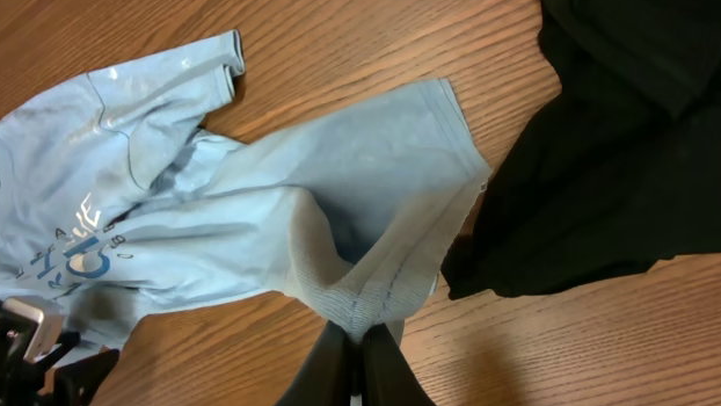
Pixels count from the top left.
Could you check which is nearer to the camera, the point at (610, 212) or the point at (223, 285)?
The point at (610, 212)
What is the distance between the camera and the point at (601, 217)? [cm] Round it.
25 cm
Which one's further back, the point at (17, 348) or the point at (117, 13)?
The point at (117, 13)
From the camera's point of view, is the point at (67, 74) more than 20 cm away? True or false?
True
